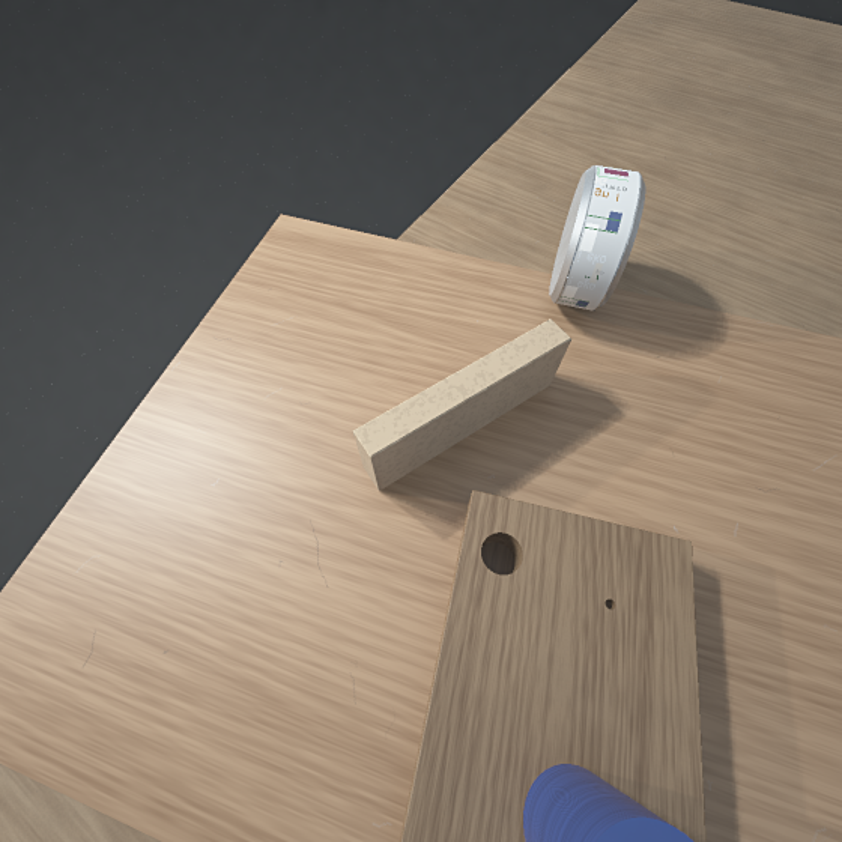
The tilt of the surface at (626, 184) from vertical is 89 deg.
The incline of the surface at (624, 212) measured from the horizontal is 29 deg.
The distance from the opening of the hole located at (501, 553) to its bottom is 0.8 in.
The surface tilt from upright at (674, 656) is 90 deg.
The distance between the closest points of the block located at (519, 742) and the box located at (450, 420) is 1.4 in.
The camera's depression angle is 61 deg.
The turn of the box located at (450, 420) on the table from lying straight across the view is 34 deg.
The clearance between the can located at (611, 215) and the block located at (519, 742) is 5.5 in.
